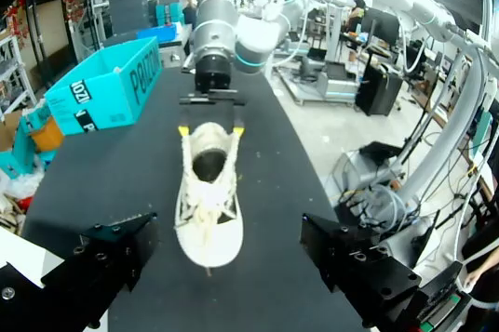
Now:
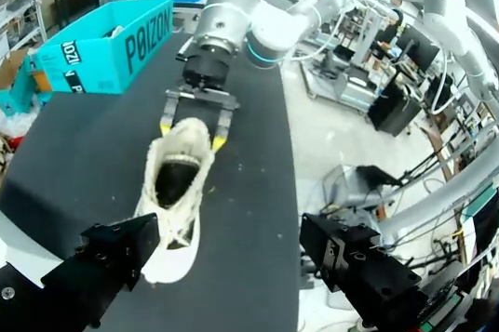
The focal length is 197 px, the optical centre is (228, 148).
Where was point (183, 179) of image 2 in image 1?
[215, 165]
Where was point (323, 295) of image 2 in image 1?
hidden
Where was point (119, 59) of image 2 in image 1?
[128, 91]
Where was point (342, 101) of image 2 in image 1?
[328, 99]
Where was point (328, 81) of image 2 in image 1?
[310, 84]
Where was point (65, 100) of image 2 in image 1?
[79, 140]
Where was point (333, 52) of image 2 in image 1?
[307, 57]
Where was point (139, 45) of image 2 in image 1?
[140, 79]
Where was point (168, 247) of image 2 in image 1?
[218, 221]
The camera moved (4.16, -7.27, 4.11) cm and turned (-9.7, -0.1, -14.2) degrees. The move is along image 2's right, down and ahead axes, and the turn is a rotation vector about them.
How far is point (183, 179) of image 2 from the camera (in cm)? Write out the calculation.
Same point in image 1: (215, 165)
Lens distortion: small
With the camera's turn undone = (215, 165) rotated by (9.7, 0.1, 14.2) degrees = (216, 128)
Shift in y = 128 - 179 = -51 px
Pixels from centre = 128 - 148 = -20 px
Depth = (focal length * move down - pixels from centre * move ahead) / shift = (197 * (-7.27) - (-20) * 4.11) / (-51) = (-1432.19 - (-82.2)) / (-51) = -1349.99 / (-51) = 26.5 cm
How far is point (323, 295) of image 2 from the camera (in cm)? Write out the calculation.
Same point in image 1: hidden, so can't triangulate
Estimated depth ≈ 74.3 cm
